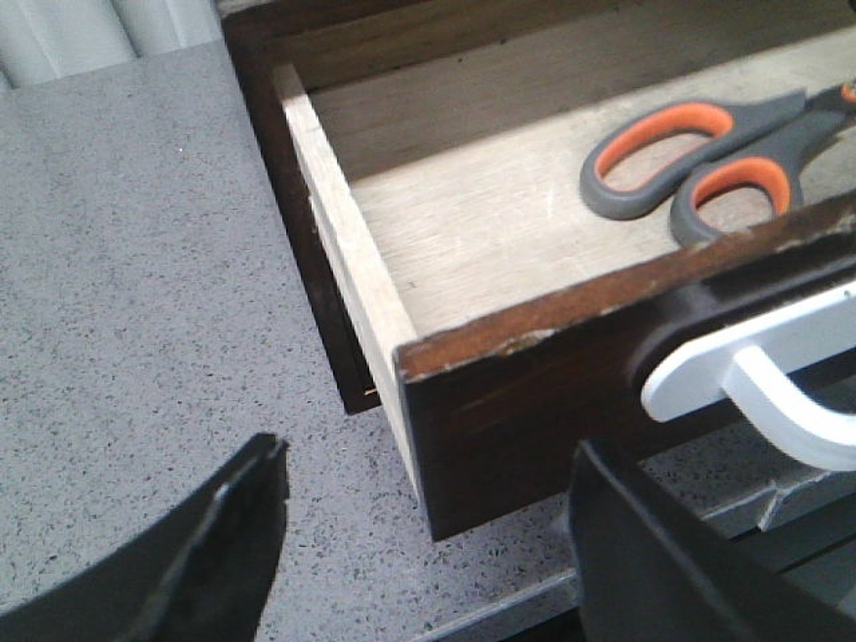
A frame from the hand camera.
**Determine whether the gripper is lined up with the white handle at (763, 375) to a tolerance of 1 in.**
No

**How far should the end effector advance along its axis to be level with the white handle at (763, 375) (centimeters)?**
I'd say 3.2 cm.

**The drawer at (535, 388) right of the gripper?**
Yes

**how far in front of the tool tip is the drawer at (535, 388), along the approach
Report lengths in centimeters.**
2.5 cm forward.

